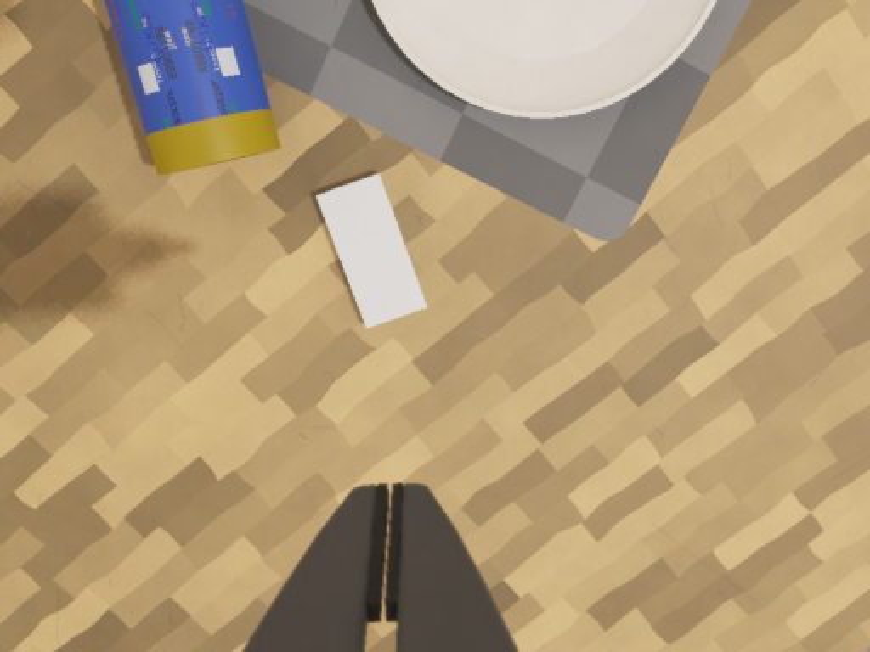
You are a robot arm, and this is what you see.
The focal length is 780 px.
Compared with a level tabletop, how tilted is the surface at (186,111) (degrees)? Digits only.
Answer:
4
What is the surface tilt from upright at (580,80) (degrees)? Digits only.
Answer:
73
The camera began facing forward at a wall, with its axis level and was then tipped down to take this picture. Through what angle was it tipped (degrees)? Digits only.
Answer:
76
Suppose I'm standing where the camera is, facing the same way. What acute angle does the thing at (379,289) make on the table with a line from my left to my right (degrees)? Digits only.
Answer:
71
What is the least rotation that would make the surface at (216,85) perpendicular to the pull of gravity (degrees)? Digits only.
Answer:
27
